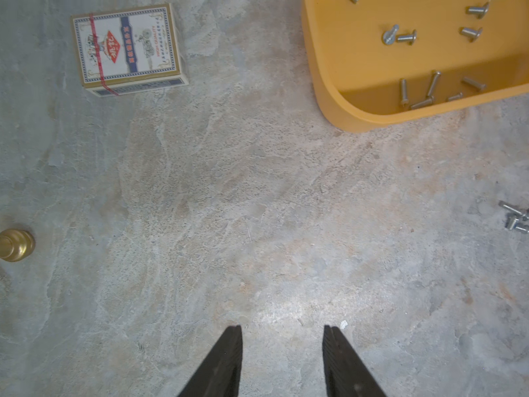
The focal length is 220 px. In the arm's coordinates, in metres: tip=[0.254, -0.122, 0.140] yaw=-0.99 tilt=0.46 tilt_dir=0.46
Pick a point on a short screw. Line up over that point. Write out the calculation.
Short screw: at (388, 36)
Spot straight below the gripper: (277, 259)
Offset right in the image ≈ 0.106 m
Offset up in the image ≈ 0.202 m
Image right, in the arm's axes = (cos(yaw), sin(yaw)) = (cos(-0.99), sin(-0.99)) = (0.549, -0.836)
Image up, in the arm's axes = (-sin(yaw), cos(yaw)) = (0.836, 0.549)
Move = offset right × image right + offset up × image up = 0.106 × (0.549, -0.836) + 0.202 × (0.836, 0.549) = (0.227, 0.022) m
New position = tip + move = (0.254, -0.122) + (0.227, 0.022) = (0.481, -0.100) m
Length of the move = √(0.227² + 0.022²) = 0.228 m
Lined up to begin with (within 0.02 m)? 0.228 ≥ 0.02, so no
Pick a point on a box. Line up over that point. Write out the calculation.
Box: at (139, 57)
Spot straight below the gripper: (277, 259)
Offset right in the image ≈ -0.121 m
Offset up in the image ≈ 0.174 m
Image right, in the arm's axes = (cos(yaw), sin(yaw)) = (cos(-0.99), sin(-0.99)) = (0.549, -0.836)
Image up, in the arm's axes = (-sin(yaw), cos(yaw)) = (0.836, 0.549)
Move = offset right × image right + offset up × image up = -0.121 × (0.549, -0.836) + 0.174 × (0.836, 0.549) = (0.079, 0.197) m
New position = tip + move = (0.254, -0.122) + (0.079, 0.197) = (0.333, 0.075) m
Length of the move = √(0.079² + 0.197²) = 0.212 m
Lined up to begin with (within 0.02 m)? 0.212 ≥ 0.02, so no
